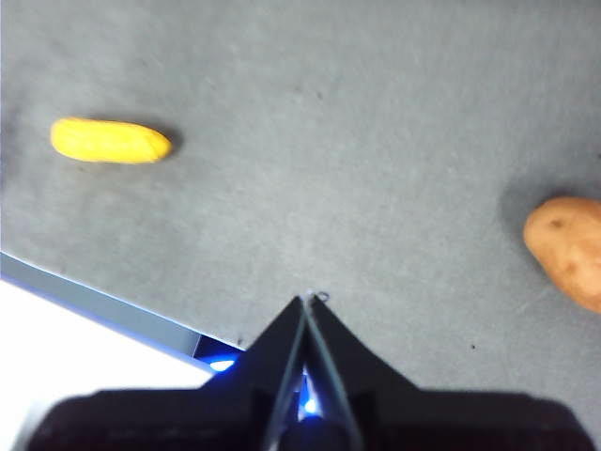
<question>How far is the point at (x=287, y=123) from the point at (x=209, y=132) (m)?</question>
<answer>0.085 m.</answer>
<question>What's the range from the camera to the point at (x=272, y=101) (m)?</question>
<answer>0.430 m.</answer>
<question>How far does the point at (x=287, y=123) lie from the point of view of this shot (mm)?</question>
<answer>422 mm.</answer>
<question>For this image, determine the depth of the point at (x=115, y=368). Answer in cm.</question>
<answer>43.7 cm.</answer>
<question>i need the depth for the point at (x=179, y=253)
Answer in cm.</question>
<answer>43.4 cm.</answer>
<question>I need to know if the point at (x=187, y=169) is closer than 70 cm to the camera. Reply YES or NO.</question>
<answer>YES.</answer>
